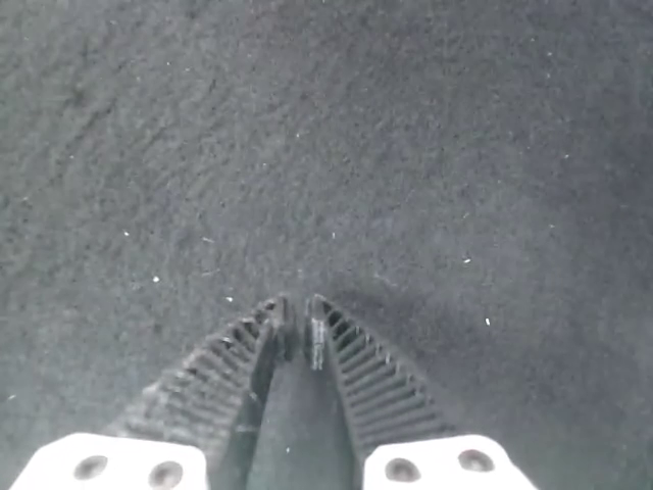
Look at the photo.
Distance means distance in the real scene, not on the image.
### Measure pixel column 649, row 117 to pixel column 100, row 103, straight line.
~167 mm

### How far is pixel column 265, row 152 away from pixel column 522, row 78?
~82 mm

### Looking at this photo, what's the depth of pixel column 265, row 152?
~140 mm

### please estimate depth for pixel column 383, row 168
~140 mm

